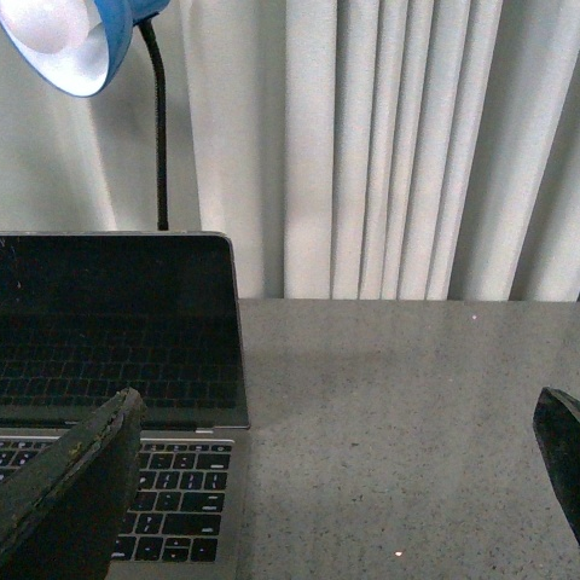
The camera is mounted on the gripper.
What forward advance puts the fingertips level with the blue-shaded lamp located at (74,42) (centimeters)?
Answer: Around 31.3 centimeters to go.
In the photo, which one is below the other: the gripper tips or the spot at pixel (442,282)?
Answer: In the photo, the gripper tips are below the spot at pixel (442,282).
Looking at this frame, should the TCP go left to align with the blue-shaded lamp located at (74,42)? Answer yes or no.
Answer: Yes.
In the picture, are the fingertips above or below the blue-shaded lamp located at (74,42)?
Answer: In the picture, the fingertips are below the blue-shaded lamp located at (74,42).
